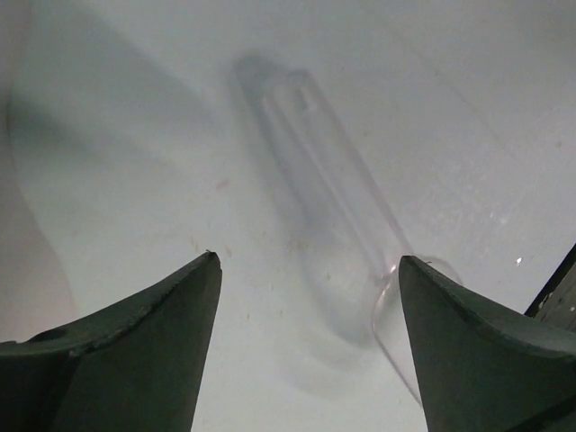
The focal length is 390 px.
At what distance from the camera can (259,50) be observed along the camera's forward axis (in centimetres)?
19.3

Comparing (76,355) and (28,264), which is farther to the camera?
(28,264)

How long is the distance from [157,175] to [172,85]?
45mm

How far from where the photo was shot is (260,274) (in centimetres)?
22.3

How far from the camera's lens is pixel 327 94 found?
0.677 ft

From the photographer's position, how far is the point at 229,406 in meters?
0.24

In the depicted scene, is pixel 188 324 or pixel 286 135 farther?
pixel 286 135

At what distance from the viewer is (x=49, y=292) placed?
0.20m

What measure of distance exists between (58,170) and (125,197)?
0.03 m

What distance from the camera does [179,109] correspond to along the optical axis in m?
0.19

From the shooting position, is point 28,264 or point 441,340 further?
point 28,264

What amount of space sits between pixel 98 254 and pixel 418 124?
0.617ft

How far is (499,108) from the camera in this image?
0.23 metres

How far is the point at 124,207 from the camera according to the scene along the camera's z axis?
19.7 cm

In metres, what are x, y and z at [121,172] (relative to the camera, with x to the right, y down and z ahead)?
(-0.080, -0.021, 0.193)

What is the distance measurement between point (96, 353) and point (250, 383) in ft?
0.62

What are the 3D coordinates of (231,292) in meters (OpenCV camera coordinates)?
(-0.031, 0.044, 0.222)

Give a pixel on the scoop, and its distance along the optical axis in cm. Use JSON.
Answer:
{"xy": [315, 172], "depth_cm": 21.6}
